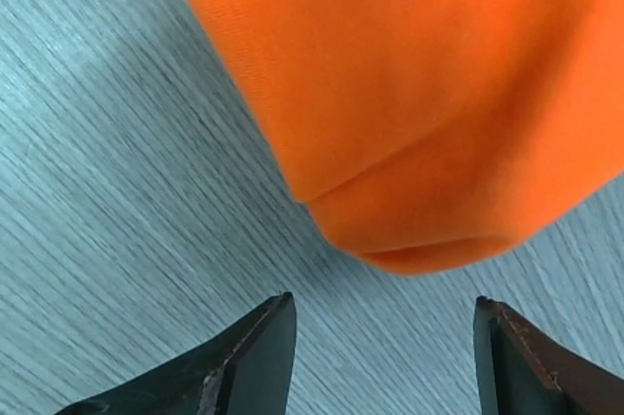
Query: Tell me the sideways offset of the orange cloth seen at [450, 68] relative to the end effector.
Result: 14 millimetres to the right.
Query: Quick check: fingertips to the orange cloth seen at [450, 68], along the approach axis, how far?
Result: 23 millimetres.
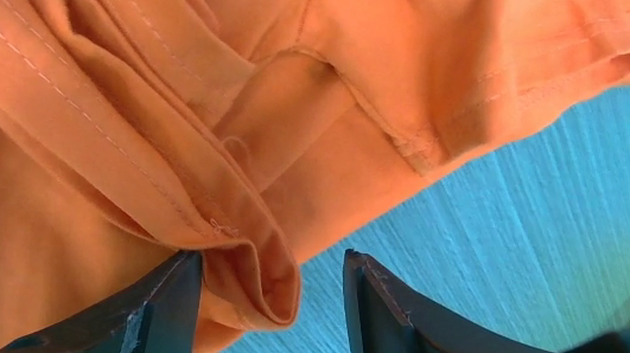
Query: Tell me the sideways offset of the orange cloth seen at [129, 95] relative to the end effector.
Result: 36 millimetres to the left.
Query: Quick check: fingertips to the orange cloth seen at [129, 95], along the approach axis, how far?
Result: 15 millimetres.
